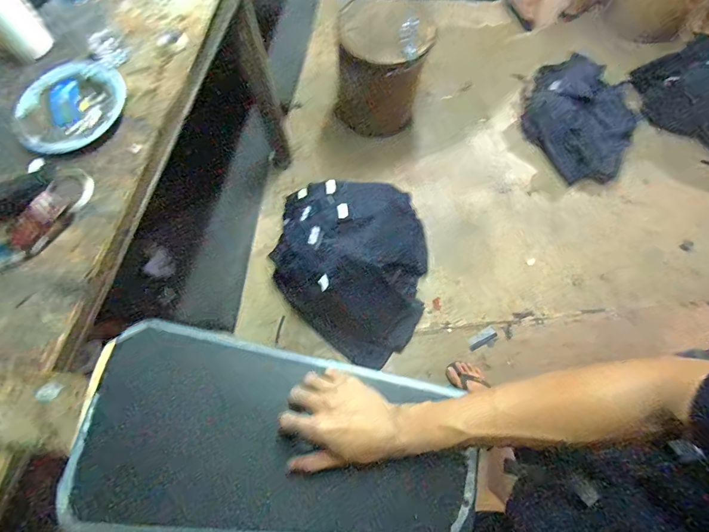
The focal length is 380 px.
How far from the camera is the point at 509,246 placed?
1.589m

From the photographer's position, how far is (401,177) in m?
1.679

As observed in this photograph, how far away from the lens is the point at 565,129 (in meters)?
1.757

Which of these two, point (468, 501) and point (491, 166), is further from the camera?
point (491, 166)

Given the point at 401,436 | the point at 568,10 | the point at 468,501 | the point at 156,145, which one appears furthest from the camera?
the point at 568,10

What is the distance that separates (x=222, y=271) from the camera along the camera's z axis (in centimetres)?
142.2

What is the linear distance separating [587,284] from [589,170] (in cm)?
57.5

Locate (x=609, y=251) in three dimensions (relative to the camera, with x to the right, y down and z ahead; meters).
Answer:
(1.100, -0.063, 1.654)

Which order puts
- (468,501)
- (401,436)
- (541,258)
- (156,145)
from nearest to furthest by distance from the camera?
1. (401,436)
2. (468,501)
3. (156,145)
4. (541,258)

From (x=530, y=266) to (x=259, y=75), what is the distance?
4.371ft

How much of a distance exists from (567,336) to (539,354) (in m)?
0.128

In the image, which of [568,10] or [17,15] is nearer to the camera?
[17,15]

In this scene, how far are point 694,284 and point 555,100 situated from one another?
978 mm

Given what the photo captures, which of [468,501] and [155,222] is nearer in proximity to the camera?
[468,501]

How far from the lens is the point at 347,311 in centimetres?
136.4

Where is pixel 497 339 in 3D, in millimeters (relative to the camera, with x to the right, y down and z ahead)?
(537, 277, 1437)

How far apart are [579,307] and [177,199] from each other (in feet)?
5.196

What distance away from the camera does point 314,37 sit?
5.720 ft

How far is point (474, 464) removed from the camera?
0.472m

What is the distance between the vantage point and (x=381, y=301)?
1390 millimetres

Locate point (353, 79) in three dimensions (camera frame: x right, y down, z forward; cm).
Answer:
(-0.6, -76.9, 157.2)

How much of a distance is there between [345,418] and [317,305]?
37.77 inches

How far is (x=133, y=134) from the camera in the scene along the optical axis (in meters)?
0.707
